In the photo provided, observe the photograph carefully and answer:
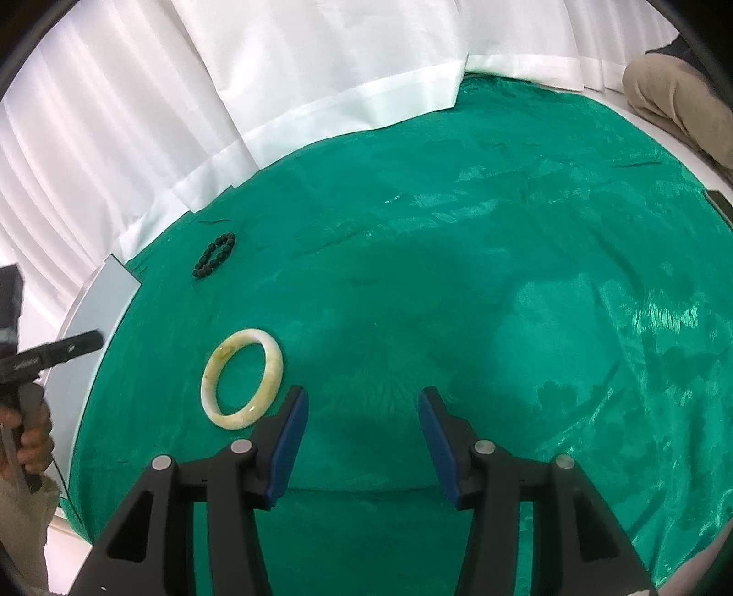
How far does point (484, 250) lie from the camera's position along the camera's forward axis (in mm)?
176

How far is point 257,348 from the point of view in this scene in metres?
0.201

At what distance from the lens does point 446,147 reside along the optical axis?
28.5 centimetres

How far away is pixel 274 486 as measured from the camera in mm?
65

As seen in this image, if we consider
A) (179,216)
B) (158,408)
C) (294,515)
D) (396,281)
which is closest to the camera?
(294,515)

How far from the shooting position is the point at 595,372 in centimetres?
10.2

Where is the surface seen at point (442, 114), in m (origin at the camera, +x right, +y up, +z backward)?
(0.133, 0.334, -0.370)

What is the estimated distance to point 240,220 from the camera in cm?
38.1

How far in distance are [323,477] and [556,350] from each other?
13.8cm

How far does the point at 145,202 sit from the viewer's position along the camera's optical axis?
0.527 metres

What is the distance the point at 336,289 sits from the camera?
205 mm

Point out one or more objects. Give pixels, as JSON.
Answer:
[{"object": "beaded bracelet", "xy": [214, 255]}, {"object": "grey board", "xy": [99, 298]}, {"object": "bangle", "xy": [242, 378]}]

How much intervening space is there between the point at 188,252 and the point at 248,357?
0.331 m

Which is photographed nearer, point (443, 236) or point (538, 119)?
point (443, 236)

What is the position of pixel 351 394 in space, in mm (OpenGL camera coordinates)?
(-7, -44, -152)

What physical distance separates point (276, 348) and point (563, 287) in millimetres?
190

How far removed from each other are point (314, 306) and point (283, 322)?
0.028 metres

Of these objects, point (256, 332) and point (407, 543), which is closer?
point (407, 543)
